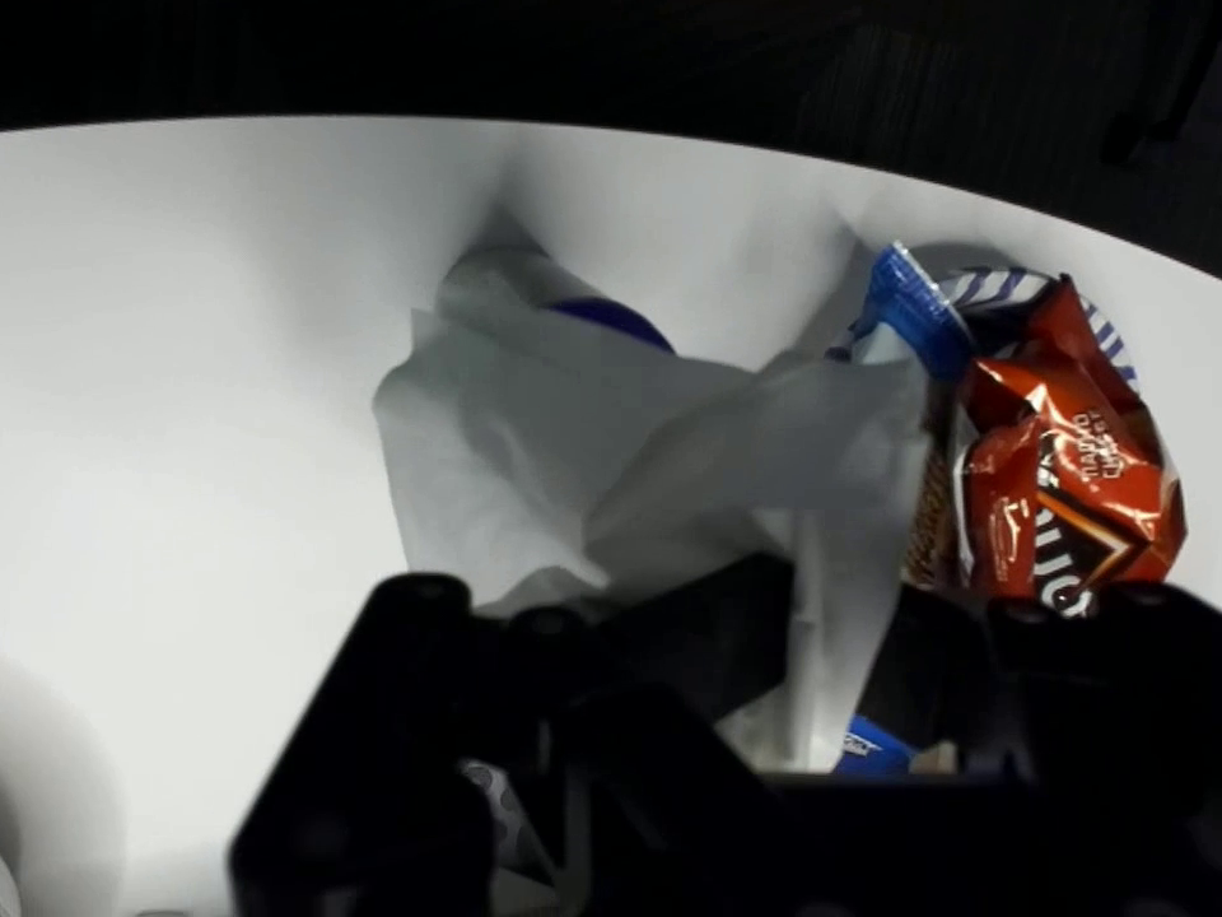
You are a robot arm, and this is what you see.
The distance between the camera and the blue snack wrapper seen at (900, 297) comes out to 30.9 centimetres.
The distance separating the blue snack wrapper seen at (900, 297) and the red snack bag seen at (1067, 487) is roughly 8.2 centimetres.
